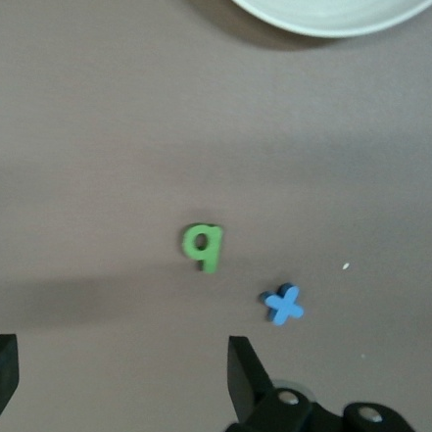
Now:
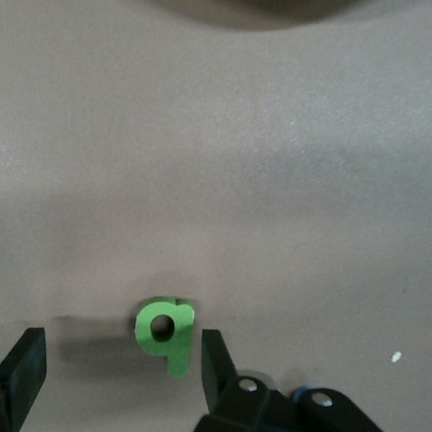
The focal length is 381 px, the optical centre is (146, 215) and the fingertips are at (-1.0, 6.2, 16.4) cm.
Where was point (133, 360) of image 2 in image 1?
[178, 262]
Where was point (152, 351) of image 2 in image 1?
[192, 256]
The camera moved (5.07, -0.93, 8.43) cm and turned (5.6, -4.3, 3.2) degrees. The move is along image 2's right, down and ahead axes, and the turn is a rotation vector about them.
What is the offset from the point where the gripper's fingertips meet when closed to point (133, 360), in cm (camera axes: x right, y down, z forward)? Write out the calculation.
Same point in image 1: (178, 262)
Lens distortion: small
With the camera's turn undone = (178, 262) rotated by (-5.6, 4.3, -3.2) degrees = (212, 298)
Shift in x = 212 - 133 = 79 px
Pixels from centre = 212 - 146 = 66 px
Depth = (focal length * move right - pixels from centre * move ahead) / shift = (381 * 5.07 - 66 * 8.43) / 79 = (1931.67 - 556.38) / 79 = 1375.29 / 79 = 17.4 cm
Right of the camera = (x - centre x) * depth / focal length = (133 - 146) * 17.4 / 381 = -0.6 cm
Down from the camera = (y - centre y) * depth / focal length = (360 - 215) * 17.4 / 381 = 6.6 cm
From the fingertips = (right, down, depth) - fingertips = (-0.6, 6.6, 17.4) - (-1.0, 6.2, 16.4) = (0.4, 0.4, 1.0) cm
Would the fingertips close on that exact spot? maybe
